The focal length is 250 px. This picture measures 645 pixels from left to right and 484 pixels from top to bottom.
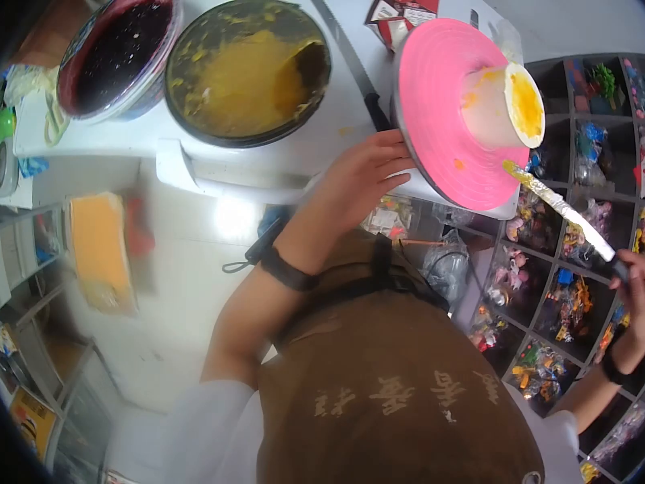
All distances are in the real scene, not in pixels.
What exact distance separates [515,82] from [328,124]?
275 mm

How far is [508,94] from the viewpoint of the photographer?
0.580 ft

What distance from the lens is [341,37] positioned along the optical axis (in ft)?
1.00

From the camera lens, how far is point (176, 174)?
0.31 meters

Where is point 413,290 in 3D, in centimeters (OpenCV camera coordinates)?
(12.9, 7.0, 33.2)

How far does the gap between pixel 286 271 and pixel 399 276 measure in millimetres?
177

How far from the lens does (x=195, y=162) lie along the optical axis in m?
0.35

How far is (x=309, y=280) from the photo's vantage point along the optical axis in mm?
278

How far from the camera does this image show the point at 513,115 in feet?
0.61

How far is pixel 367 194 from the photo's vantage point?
0.949 ft

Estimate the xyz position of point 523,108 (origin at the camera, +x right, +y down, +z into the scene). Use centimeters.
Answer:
(23.8, -15.9, 18.9)

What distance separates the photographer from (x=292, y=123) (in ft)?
0.66

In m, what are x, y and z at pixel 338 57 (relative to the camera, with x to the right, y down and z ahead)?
(0.019, -0.297, 0.317)

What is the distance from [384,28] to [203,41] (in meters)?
0.29

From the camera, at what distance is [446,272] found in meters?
1.06
